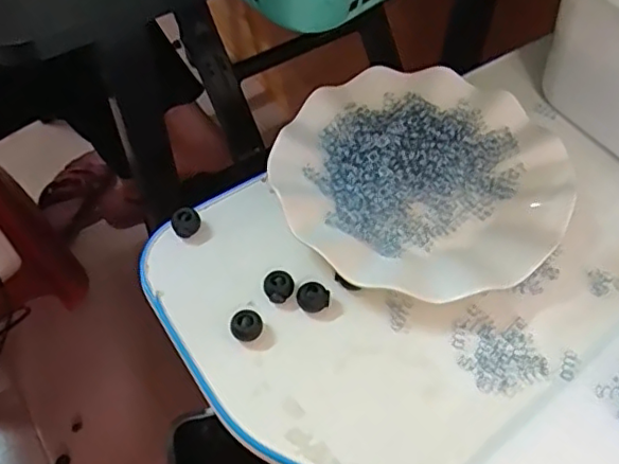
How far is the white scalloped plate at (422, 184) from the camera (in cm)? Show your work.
Endpoints: (269, 184), (575, 185)
Actual size ≈ 20.0 cm
Apparent size = √((575 - 269)² + (185 - 184)²) = 306 px
Focal length ≈ 630 px
Depth = focal length · actual size / apparent size = 630 · 20.0 / 306 = 41.2 cm
